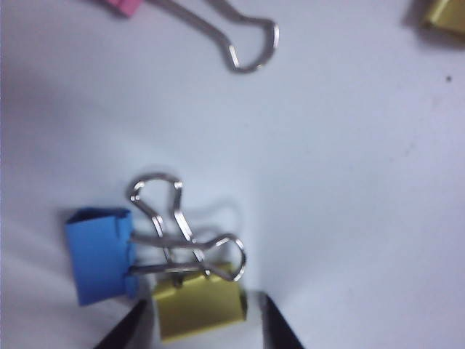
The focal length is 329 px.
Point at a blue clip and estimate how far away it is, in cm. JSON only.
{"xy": [98, 254], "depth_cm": 8.9}
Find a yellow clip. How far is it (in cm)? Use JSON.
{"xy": [200, 309], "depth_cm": 9.4}
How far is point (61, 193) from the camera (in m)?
0.095
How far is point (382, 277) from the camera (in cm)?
10.0
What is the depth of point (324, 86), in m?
0.084
